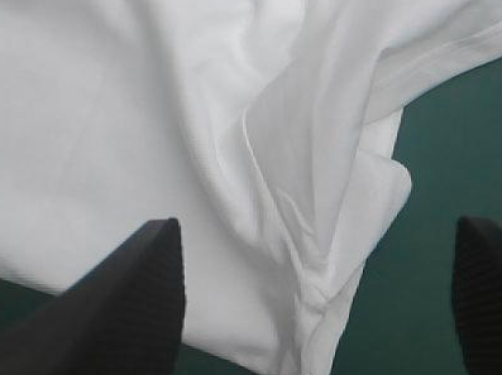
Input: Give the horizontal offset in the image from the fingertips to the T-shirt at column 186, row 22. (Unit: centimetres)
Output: 6.1 left
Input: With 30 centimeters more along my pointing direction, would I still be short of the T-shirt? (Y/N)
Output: N
